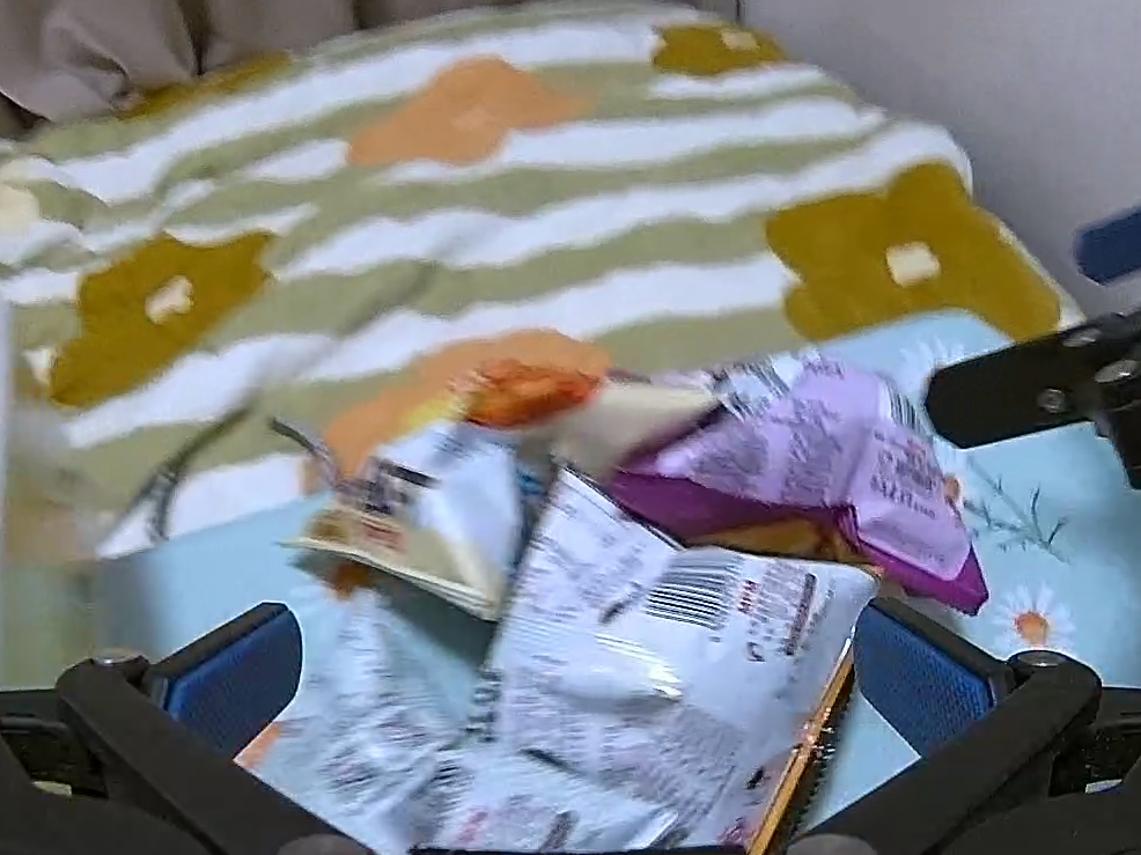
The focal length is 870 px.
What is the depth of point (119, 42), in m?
1.050
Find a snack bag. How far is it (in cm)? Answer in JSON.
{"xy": [649, 666], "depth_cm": 21.5}
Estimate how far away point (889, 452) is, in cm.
26.2
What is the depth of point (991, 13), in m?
0.887
